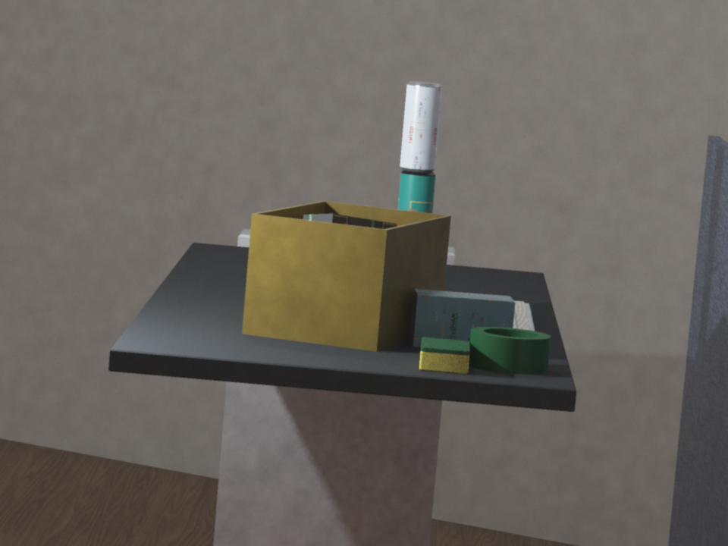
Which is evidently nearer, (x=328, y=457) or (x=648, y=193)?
(x=328, y=457)

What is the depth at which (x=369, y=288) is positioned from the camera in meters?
4.322

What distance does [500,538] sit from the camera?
7838 mm

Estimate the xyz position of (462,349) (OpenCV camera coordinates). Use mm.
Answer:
(131, 103, 4182)

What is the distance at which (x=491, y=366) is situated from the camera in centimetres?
423.0

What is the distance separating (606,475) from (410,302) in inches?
134.25

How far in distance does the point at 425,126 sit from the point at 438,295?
1.272 feet

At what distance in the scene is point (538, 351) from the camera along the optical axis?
4.235 meters

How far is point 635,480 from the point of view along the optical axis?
7749 mm

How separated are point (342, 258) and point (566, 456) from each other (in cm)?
357.7

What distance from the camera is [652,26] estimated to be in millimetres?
7653

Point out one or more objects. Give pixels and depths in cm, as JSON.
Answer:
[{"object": "sponge", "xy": [444, 356], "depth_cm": 417.8}]

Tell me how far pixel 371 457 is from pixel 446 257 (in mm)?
1289

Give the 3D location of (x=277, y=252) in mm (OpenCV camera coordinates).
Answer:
(-121, -28, 4362)

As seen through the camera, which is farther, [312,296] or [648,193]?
[648,193]

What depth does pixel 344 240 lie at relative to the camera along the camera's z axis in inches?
170.40

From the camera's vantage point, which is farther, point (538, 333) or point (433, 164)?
point (433, 164)

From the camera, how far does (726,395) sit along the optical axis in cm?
476.7
